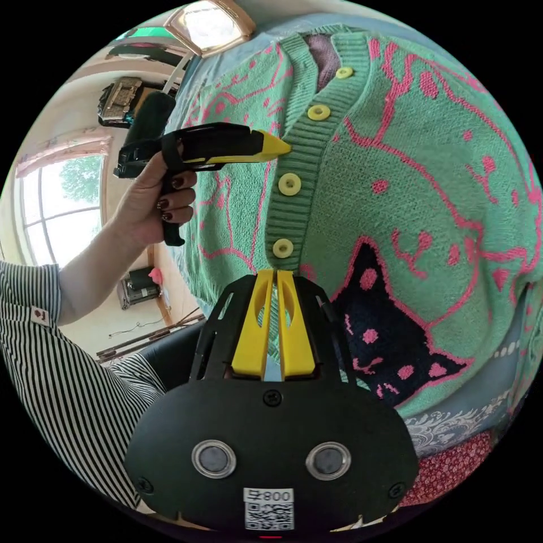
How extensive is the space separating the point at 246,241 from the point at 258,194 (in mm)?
76

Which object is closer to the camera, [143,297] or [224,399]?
[224,399]

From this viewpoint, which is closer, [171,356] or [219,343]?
[219,343]

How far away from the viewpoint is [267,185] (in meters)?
0.198

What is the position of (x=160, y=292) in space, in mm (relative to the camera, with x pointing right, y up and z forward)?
(-2579, -403, 3093)

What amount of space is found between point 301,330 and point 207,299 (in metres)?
0.349

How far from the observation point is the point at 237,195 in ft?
0.786

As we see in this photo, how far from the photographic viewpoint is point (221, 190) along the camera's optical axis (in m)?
0.260

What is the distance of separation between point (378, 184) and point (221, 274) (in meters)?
0.286

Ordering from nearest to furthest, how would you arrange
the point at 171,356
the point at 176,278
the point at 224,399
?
the point at 224,399 → the point at 171,356 → the point at 176,278

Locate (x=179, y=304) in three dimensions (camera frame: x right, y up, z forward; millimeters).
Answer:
(-1607, -504, 2416)

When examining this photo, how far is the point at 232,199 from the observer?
24.8 centimetres

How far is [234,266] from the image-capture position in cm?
28.5

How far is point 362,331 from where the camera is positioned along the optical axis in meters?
0.148

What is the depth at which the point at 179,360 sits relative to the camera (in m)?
0.351

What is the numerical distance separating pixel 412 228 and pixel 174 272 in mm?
2703

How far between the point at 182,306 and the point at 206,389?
273.5 centimetres

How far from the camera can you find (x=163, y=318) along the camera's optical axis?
3035 mm

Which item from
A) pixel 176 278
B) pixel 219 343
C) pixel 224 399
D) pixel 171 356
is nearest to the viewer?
pixel 224 399

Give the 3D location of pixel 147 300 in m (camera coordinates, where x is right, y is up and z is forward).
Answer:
(-3.019, -0.597, 3.066)

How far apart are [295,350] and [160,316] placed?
407.5cm

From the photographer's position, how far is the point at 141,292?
2899mm

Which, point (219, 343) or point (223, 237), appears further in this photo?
point (223, 237)
